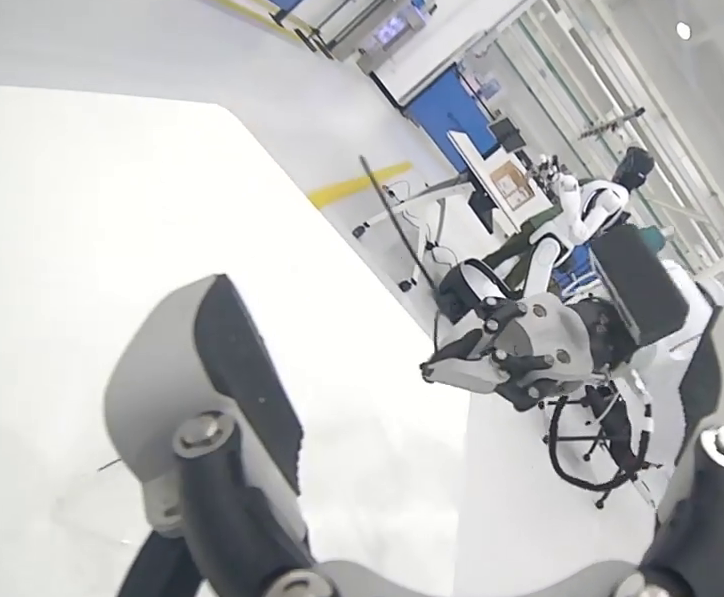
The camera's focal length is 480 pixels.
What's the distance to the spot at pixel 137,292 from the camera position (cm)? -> Looks like 42.0 cm.
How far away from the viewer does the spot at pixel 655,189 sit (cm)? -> Around 508.2 cm.
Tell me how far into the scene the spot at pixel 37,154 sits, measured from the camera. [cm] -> Maybe 42.9 cm.
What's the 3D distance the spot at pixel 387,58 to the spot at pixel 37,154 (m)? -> About 5.462 m apart.
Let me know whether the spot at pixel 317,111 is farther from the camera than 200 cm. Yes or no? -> yes
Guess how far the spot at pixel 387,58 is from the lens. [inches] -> 206.4 in from the camera.
